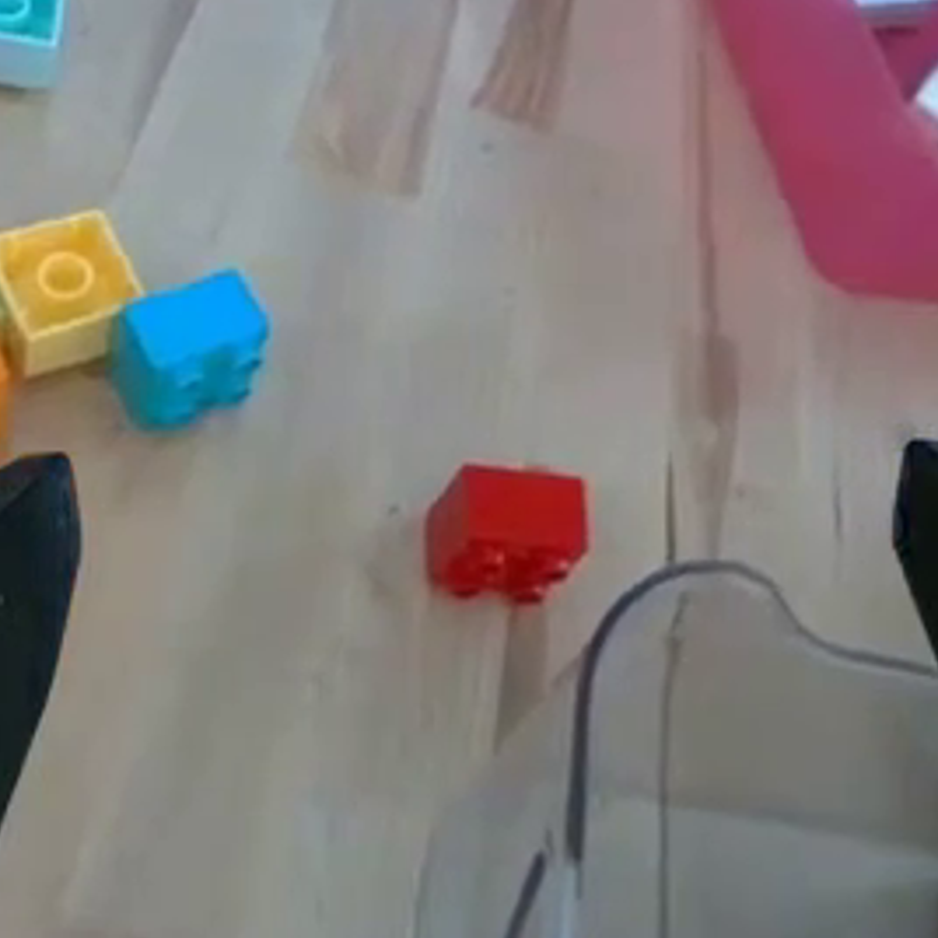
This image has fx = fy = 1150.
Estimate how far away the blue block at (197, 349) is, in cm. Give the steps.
Actual size ≈ 4.1 cm
Endpoints: (113, 378), (269, 326)
Size in pixels = √((269 - 113)² + (378 - 326)²) = 164 px
Distance = focal length × actual size / size in pixels = 1150 × 4.1 / 164 = 28.8 cm
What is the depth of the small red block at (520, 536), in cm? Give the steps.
Actual size ≈ 3.9 cm
Endpoints: (428, 525), (585, 544)
Size in pixels = √((585 - 428)² + (544 - 525)²) = 158 px
Distance = focal length × actual size / size in pixels = 1150 × 3.9 / 158 = 28.4 cm
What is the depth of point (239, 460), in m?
0.29
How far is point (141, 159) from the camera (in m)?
0.34
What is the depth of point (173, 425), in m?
0.29
